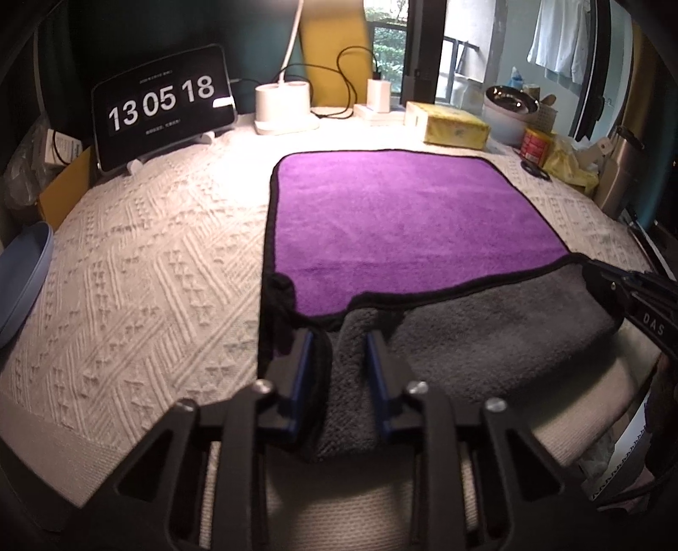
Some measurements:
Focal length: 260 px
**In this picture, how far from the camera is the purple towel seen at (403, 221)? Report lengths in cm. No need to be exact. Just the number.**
21

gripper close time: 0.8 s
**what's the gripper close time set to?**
0.8 s

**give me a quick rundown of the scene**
A gripper is over a table with a pale patterned cloth, where a two-tone towel lies partly folded. A screen showing the time, a white charger-like box with cables, a yellow pack and some containers sit along the back. There's a window at the back right with a white cloth hanging beyond it.

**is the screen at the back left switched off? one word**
No

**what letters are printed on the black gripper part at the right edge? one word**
DAS

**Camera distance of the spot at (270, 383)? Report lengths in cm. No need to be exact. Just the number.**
8

